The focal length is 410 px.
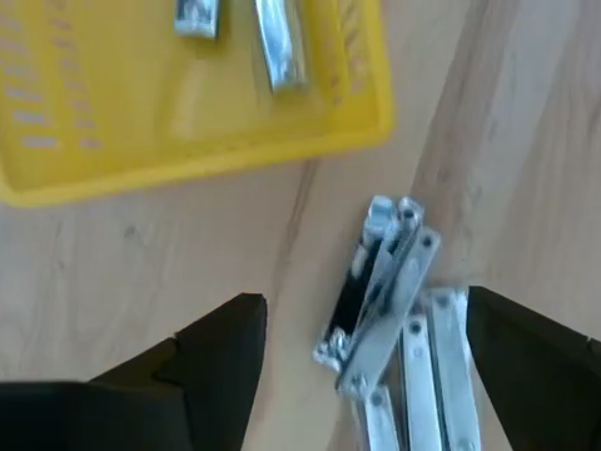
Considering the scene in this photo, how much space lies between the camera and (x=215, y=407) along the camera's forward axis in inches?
2.79

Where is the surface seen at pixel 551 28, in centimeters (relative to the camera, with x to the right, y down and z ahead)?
(10.7, -8.4, 16.5)

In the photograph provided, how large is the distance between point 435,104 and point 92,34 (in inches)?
5.38

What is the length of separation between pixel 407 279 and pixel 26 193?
0.138m

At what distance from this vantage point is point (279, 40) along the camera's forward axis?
0.152 metres

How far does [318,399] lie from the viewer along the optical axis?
0.187m

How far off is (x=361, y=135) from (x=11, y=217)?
14.4 cm

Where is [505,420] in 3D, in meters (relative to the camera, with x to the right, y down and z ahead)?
(0.044, 0.042, 0.084)

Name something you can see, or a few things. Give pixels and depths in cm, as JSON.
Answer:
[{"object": "yellow tray", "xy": [163, 139], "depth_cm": 16.4}]

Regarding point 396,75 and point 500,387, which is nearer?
point 500,387

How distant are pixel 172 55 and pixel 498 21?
0.439ft

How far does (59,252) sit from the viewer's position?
0.560 feet

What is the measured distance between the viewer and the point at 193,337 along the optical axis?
75mm

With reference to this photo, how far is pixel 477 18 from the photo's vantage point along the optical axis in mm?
163

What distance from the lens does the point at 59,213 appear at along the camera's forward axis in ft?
0.553

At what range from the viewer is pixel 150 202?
0.560 ft
